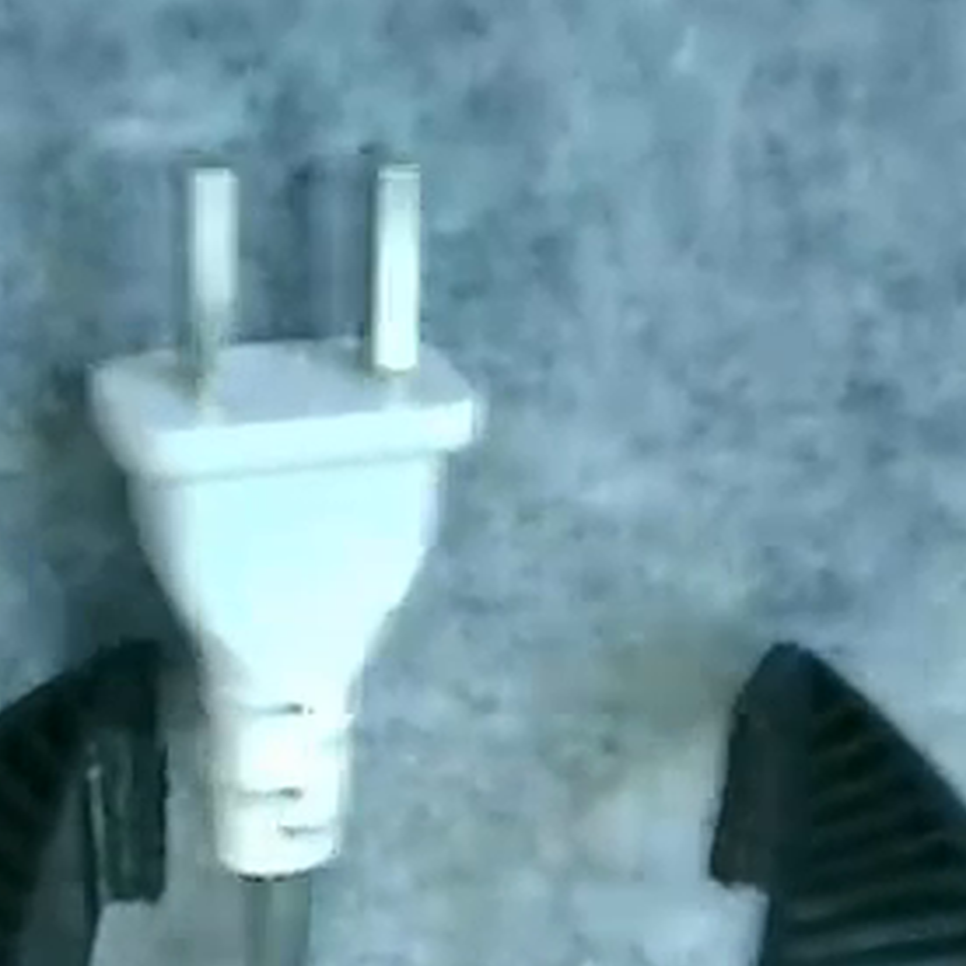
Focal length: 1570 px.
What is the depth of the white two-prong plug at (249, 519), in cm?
11.7
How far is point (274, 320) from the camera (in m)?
0.12
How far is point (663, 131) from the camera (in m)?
0.11
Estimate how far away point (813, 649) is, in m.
0.13
